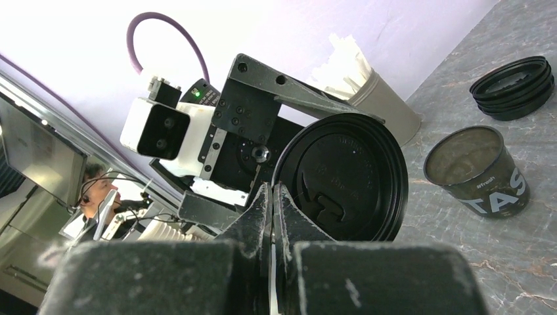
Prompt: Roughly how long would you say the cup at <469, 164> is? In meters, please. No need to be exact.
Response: 0.11 m.

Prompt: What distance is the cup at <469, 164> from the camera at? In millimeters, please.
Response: 344 mm.

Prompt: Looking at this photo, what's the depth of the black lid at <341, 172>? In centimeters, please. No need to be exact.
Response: 17 cm.

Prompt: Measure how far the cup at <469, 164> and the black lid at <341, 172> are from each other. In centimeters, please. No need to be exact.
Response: 26 cm.

